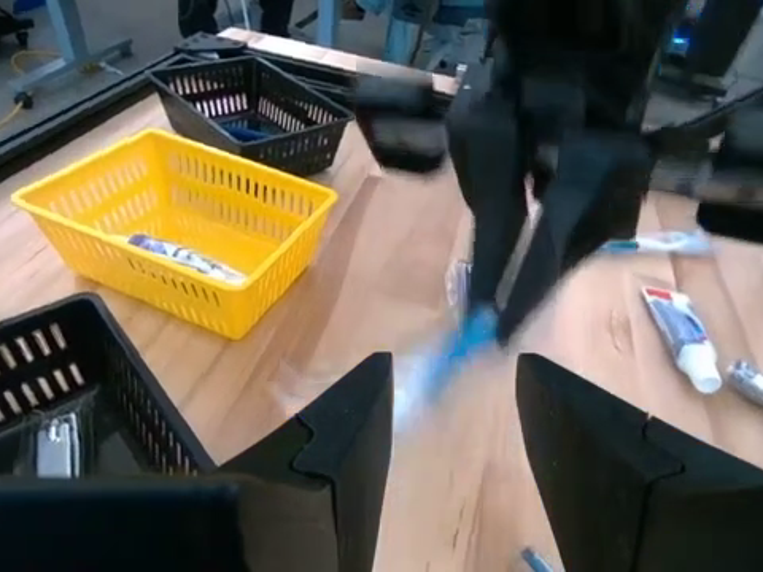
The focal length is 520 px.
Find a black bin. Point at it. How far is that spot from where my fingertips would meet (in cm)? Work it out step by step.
Where the fingertips would meet: pixel (459, 380), depth ≈ 11.0 cm
Black bin: pixel (239, 105), depth ≈ 50.9 cm
Ahead = object depth - fingertip depth = 50.9 - 11.0 = 39.9 cm
Right of the fingertips ≈ -18.1 cm
Down from the fingertips ≈ -20.3 cm
Straight-line distance = √(ahead² + right² + down²) = √(39.9² + (-18.1)² + (-20.3)²) = 48.3 cm
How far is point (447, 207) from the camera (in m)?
0.450
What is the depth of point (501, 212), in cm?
19.2
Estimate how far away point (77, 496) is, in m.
0.035
